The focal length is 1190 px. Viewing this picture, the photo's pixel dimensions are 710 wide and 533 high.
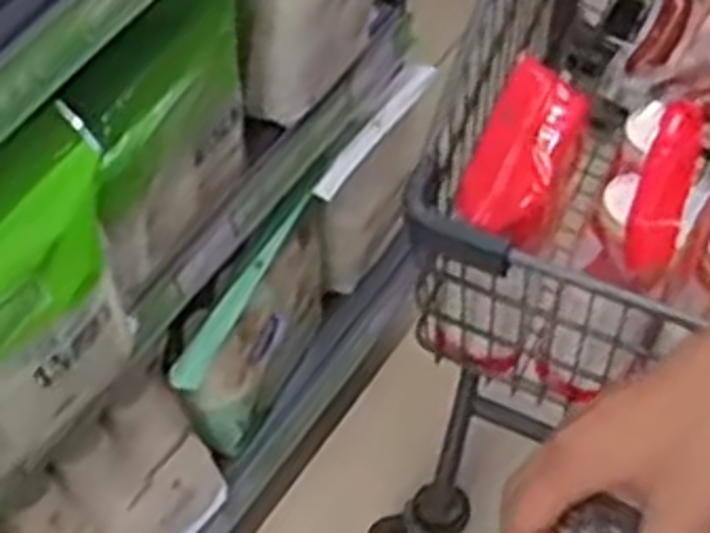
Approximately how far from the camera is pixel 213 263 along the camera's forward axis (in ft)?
3.460

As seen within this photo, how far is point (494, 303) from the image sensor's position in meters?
0.881

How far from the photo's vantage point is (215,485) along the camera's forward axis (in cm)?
121.5

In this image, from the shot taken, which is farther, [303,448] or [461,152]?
[303,448]

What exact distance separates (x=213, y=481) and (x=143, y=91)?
470 mm

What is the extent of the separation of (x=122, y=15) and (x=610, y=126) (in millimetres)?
574

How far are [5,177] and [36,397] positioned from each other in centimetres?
17.6

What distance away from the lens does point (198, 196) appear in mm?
1006

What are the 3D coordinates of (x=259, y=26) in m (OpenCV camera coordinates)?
(-0.077, -0.193, 0.974)

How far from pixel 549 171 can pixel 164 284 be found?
34.2cm

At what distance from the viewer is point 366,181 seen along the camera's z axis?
1261 millimetres

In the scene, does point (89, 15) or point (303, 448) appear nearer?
point (89, 15)

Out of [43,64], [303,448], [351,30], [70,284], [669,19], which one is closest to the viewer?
[43,64]

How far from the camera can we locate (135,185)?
882mm

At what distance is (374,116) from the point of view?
4.032ft

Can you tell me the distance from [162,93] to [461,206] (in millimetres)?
243

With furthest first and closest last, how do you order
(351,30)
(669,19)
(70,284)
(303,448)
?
(303,448), (669,19), (351,30), (70,284)

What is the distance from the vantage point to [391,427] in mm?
1797

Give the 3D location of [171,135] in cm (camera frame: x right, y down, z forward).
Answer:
(-14.4, -10.2, 94.3)

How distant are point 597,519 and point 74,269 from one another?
49.0cm

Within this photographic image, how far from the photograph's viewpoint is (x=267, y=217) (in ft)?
3.707

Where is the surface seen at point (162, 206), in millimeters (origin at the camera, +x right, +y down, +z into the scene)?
(-156, -48, 971)

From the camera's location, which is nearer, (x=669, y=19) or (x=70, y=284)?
(x=70, y=284)
